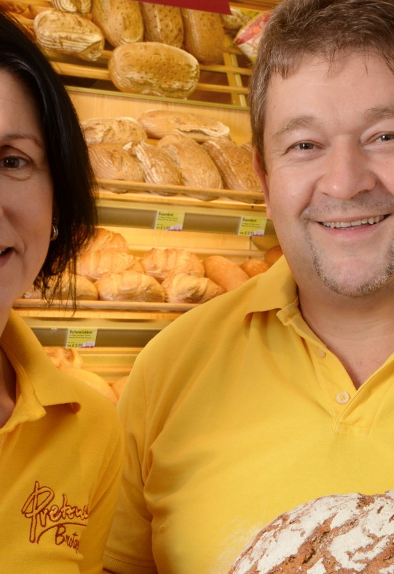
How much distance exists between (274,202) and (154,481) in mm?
468

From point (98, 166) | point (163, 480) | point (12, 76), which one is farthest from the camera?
point (98, 166)

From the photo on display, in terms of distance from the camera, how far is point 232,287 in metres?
3.29

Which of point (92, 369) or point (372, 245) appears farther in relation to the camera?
point (92, 369)

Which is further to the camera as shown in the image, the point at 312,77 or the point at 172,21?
the point at 172,21

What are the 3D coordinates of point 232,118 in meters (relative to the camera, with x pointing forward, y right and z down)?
(3.59, 0.12, -0.59)

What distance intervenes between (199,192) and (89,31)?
62 cm

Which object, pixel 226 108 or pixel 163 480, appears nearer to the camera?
pixel 163 480

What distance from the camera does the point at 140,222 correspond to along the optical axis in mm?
3160

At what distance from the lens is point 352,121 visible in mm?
1439

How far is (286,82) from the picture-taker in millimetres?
1482

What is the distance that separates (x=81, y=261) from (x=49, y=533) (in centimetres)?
194

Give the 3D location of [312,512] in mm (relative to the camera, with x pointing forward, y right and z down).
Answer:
(1151, 139, 268)

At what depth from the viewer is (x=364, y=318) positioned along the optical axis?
1486 millimetres

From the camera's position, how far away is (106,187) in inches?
119

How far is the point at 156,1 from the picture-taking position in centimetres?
339

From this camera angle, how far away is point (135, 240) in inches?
131

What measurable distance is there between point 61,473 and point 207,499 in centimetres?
23

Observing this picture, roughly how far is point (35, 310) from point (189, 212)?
63 cm

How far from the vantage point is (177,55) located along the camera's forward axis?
3385 millimetres

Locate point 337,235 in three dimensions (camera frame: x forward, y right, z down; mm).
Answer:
(1443, 202, -72)

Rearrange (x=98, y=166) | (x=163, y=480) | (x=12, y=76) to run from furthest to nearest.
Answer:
(x=98, y=166) > (x=163, y=480) > (x=12, y=76)

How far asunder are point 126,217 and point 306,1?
5.49ft
